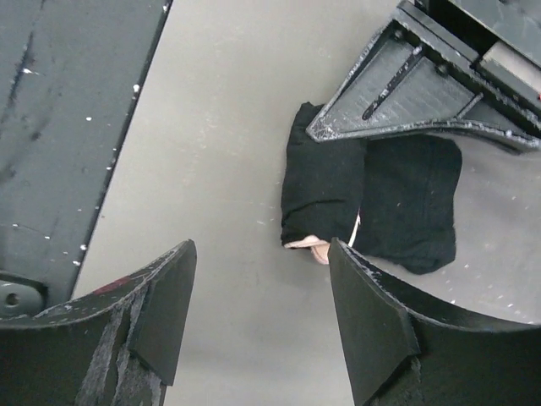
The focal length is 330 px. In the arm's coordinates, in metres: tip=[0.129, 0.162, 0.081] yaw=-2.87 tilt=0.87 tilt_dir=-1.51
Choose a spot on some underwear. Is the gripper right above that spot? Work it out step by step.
Underwear: at (325, 186)
Spot straight below the gripper: (236, 232)
Offset right in the picture ≈ 0.050 m
Offset up in the picture ≈ 0.030 m
Picture right, in the arm's axes = (cos(yaw), sin(yaw)) = (cos(-2.87), sin(-2.87)) = (-0.963, -0.268)
Picture up, in the arm's axes = (-sin(yaw), cos(yaw)) = (0.268, -0.963)
Move = offset right × picture right + offset up × picture up = 0.050 × (-0.963, -0.268) + 0.030 × (0.268, -0.963) = (-0.040, -0.042) m
Goal = tip + move = (0.129, 0.162) + (-0.040, -0.042) = (0.089, 0.120) m
Length of the move = √((-0.040)² + (-0.042)²) = 0.058 m
Lined up (within 0.02 m)? 0.058 ≥ 0.02, so no
